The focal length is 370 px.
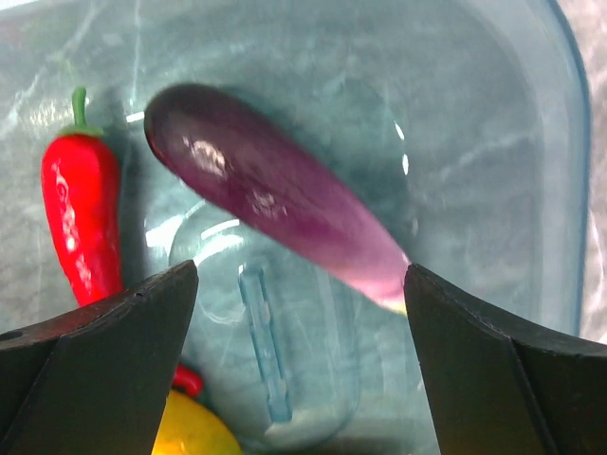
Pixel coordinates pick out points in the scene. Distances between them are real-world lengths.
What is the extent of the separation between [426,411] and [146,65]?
0.858 feet

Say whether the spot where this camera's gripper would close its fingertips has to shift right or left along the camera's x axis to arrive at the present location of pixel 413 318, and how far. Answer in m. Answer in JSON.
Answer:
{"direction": "right", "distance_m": 0.043}

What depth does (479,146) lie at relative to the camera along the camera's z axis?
0.189 metres

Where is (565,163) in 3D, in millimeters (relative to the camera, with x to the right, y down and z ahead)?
(133, -32, 192)

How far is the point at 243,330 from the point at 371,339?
7.7 centimetres

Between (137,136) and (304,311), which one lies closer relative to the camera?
(137,136)

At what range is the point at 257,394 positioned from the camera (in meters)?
0.239

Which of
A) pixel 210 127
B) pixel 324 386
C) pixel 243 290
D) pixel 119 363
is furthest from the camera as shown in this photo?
pixel 324 386

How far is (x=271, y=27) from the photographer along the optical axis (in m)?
0.171

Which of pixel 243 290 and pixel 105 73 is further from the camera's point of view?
pixel 243 290

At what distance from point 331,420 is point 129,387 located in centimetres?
18.4

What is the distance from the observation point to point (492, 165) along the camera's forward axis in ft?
0.631

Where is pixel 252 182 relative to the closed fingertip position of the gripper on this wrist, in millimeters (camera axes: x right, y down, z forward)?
(-18, -36, 2)

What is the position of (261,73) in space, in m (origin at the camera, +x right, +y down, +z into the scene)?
(-0.024, -0.073, 0.177)

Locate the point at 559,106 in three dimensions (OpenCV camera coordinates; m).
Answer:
(0.123, -0.059, 0.183)

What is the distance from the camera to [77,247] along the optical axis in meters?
0.173

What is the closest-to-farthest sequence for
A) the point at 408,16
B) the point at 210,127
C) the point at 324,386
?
the point at 210,127 → the point at 408,16 → the point at 324,386

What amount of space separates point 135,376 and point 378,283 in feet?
0.365

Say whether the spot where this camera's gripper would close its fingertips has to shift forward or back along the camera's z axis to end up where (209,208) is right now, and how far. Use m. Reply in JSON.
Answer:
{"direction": "forward", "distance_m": 0.050}

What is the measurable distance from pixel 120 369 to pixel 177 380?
0.143 m

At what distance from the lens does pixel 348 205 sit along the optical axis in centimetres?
16.6

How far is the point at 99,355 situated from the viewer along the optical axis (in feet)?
0.273

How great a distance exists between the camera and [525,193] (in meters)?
0.197

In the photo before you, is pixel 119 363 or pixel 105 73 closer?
pixel 119 363

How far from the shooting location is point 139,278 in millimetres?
213

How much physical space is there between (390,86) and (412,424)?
0.701ft

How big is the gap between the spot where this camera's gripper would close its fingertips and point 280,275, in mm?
64
